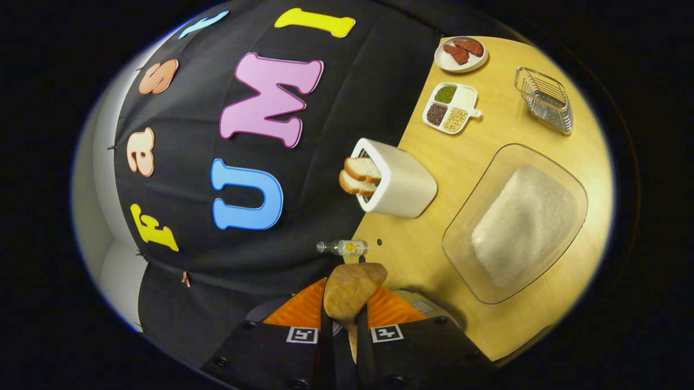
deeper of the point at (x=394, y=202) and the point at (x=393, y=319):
the point at (x=394, y=202)
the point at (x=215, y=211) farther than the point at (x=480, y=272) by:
13 inches
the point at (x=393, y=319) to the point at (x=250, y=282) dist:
43 inches
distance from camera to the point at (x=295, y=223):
28 inches
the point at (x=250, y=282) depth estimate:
33 inches
